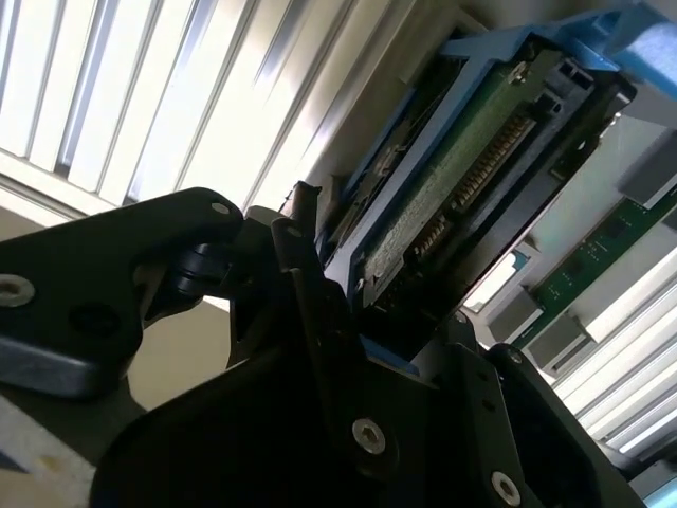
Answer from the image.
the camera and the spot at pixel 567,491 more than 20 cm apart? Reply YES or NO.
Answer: NO
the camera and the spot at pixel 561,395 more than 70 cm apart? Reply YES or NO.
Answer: NO
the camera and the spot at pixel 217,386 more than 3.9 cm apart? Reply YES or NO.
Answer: YES
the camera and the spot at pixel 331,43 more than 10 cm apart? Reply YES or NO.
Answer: YES
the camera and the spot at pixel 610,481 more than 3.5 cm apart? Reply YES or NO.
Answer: YES
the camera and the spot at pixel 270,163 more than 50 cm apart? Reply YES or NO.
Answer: NO
